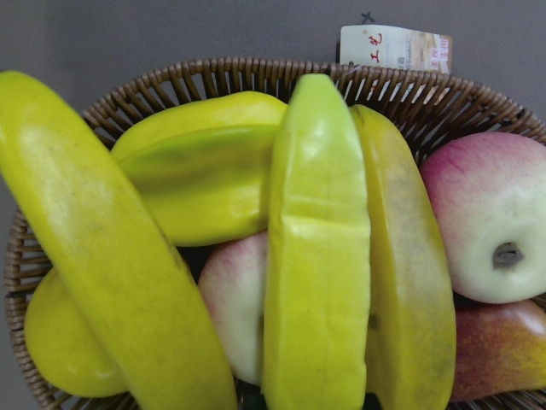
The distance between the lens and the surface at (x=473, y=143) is 19.0 centimetres.
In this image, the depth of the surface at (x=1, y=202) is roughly 22.5 centimetres.
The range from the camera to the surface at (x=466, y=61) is 24.7 centimetres.
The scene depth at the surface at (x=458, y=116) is 21.6 centimetres.
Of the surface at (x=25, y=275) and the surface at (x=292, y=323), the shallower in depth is the surface at (x=292, y=323).
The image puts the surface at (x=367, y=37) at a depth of 22.7 centimetres.
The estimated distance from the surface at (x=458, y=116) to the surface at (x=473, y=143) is 3.3 centimetres.
